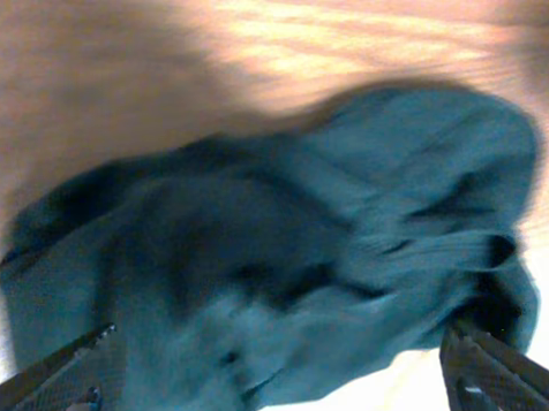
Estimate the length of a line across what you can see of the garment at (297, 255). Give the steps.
Physical size ≈ 28.8 cm
Edge pixels: (10, 322), (525, 202)
Size in the image = √((525 − 10)² + (322 − 202)²) = 529 px
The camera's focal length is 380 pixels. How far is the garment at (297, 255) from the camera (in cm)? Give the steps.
Depth = focal length × physical size ÷ size in the image = 380 × 28.8 ÷ 529 = 20.7 cm
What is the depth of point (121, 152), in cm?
18.0
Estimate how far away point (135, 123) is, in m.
0.183
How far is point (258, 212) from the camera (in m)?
0.197
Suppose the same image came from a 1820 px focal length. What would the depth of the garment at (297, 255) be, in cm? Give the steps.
Depth = focal length × physical size ÷ size in the image = 1820 × 28.8 ÷ 529 = 99.1 cm
